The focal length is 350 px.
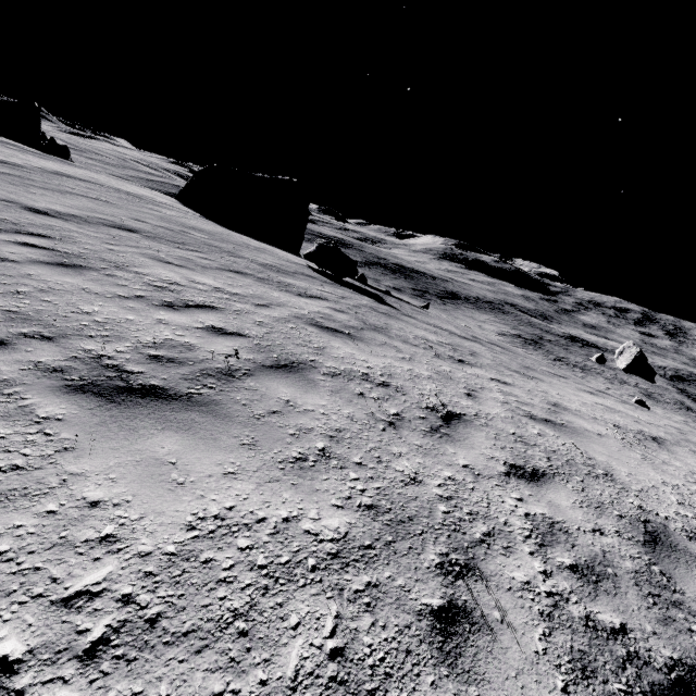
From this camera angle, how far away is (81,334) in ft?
11.8

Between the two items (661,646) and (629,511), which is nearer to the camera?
(661,646)

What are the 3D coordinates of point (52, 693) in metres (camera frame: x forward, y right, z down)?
(1.19, -1.01, 1.18)

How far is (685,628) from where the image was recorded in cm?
230

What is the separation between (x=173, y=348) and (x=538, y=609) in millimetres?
3939

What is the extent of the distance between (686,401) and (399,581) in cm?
7406

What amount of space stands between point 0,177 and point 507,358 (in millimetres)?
18645

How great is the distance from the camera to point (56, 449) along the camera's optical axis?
2180mm

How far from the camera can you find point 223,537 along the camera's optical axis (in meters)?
1.94

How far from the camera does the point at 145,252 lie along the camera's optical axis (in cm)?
801

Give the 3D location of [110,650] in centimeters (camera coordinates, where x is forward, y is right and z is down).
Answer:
(134, -91, 117)

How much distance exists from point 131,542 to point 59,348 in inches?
93.9

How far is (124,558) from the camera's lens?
5.50ft

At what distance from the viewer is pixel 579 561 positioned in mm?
2623

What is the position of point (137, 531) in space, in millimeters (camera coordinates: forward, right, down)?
(1826, -1104, 962)

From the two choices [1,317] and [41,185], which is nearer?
[1,317]

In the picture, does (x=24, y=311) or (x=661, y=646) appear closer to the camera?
(x=661, y=646)

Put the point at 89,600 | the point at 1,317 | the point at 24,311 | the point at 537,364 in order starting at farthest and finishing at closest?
1. the point at 537,364
2. the point at 24,311
3. the point at 1,317
4. the point at 89,600

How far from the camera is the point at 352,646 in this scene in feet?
5.25

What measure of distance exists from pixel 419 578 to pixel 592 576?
4.71ft

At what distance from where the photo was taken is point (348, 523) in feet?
7.57

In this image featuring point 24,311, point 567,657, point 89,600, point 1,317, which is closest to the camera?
point 89,600

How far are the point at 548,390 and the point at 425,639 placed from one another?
8087 mm
